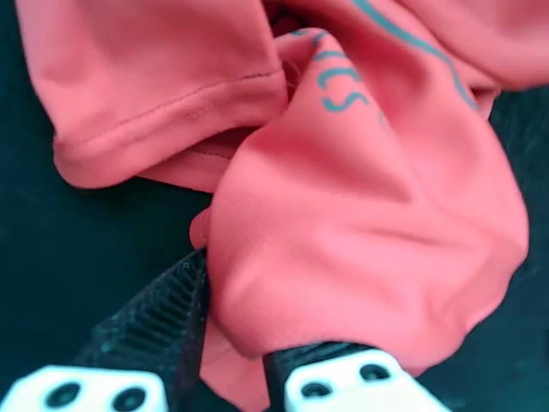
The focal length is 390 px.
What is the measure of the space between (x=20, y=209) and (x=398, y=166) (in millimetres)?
151

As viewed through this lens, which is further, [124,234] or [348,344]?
[124,234]

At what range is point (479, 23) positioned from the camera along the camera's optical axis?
0.442ft

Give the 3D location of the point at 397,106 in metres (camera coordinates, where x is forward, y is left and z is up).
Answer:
(0.131, -0.045, 0.031)

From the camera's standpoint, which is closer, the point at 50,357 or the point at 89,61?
the point at 89,61

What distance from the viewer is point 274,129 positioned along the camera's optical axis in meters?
0.12

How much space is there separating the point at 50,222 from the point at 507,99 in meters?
0.20

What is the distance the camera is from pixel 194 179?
0.15 metres

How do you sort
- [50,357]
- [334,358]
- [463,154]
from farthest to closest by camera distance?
[50,357] > [463,154] > [334,358]

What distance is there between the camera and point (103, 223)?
16.8 centimetres

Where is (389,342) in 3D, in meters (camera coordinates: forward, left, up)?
(0.091, -0.029, -0.033)

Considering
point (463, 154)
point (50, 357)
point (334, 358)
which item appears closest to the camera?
point (334, 358)

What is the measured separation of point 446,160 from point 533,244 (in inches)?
3.65

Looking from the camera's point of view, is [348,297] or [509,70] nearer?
[348,297]

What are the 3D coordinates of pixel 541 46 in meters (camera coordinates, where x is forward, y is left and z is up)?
(0.134, -0.096, 0.053)

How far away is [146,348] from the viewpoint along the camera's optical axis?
0.08 meters

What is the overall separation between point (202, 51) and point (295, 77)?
31 millimetres

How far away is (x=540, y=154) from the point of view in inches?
6.79

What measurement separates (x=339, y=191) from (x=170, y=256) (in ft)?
0.31

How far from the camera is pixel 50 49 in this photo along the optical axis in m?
0.13

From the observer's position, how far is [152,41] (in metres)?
0.13

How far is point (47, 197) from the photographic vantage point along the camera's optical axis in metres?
0.16
